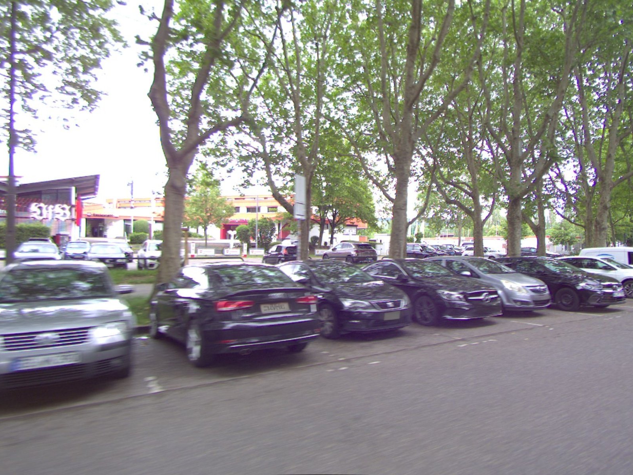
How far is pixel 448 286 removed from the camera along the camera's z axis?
317 inches

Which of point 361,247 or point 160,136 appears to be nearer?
point 160,136

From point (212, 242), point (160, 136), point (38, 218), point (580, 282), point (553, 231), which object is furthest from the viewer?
point (553, 231)

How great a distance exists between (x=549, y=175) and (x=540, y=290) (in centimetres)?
3172

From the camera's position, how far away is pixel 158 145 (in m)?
9.78

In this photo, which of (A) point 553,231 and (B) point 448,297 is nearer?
(B) point 448,297

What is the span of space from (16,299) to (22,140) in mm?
19288

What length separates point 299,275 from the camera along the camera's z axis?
537cm

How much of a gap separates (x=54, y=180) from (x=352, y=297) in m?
35.7

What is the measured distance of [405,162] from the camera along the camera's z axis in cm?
1299

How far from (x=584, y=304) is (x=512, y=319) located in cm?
387

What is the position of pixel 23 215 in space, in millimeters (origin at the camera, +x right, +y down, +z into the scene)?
(-23887, -1758, 32201)

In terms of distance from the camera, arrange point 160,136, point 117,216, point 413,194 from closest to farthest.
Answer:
point 160,136 < point 117,216 < point 413,194

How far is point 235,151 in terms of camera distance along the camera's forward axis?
81.7ft

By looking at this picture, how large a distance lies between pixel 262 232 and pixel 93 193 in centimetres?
2187

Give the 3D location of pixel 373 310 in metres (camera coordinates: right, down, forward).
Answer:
(1.01, 1.24, 6.89)

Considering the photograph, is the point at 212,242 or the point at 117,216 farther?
the point at 117,216

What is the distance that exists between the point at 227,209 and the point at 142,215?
76.8 ft

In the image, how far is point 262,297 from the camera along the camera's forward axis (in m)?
5.10

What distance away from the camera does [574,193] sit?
34.3 meters

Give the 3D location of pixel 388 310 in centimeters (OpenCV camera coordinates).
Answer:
(128, 124, 688)

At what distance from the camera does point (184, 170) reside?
10158 mm

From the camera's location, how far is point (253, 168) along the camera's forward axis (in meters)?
24.6
